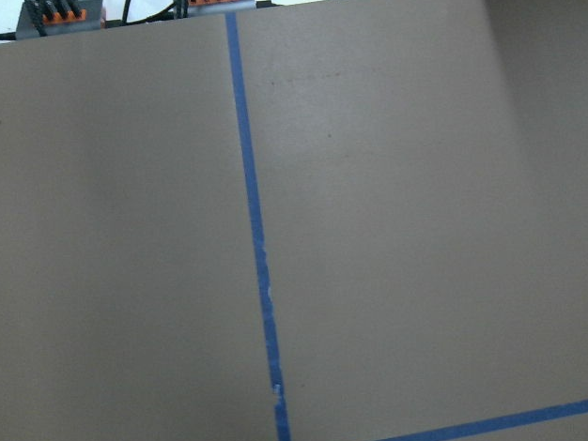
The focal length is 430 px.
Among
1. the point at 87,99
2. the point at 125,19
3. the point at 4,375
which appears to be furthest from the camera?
the point at 125,19

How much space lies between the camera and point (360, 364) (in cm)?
35.9

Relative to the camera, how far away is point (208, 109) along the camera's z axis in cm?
39.7

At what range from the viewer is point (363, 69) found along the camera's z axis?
0.408 meters

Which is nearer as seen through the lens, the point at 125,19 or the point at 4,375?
the point at 4,375

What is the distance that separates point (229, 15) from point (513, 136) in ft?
0.950

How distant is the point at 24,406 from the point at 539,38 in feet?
1.848

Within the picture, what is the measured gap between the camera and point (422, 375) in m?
0.359

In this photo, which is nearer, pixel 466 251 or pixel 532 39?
pixel 466 251

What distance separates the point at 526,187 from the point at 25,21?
0.545 metres

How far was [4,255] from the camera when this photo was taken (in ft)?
1.207

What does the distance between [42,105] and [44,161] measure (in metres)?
0.054

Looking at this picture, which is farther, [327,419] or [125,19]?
[125,19]

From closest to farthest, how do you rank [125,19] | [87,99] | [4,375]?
1. [4,375]
2. [87,99]
3. [125,19]

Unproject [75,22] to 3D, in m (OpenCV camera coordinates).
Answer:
(-0.239, -0.218, 0.476)

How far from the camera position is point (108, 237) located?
0.373m

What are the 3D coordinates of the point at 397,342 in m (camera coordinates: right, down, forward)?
(0.087, 0.102, 0.364)

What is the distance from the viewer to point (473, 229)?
15.07 inches

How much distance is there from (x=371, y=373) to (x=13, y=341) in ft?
0.967

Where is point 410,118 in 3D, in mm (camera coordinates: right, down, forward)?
(107, -94, 400)

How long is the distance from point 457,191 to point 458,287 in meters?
0.085

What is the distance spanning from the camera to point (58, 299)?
0.362 metres

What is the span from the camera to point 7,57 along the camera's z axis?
40.1cm
